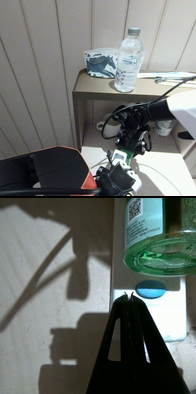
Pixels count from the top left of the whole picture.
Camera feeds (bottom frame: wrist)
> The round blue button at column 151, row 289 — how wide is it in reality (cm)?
Approximately 1.4 centimeters.
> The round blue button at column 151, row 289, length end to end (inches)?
Approximately 0.9 inches.
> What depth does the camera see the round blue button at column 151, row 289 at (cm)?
Approximately 14.4 centimeters.
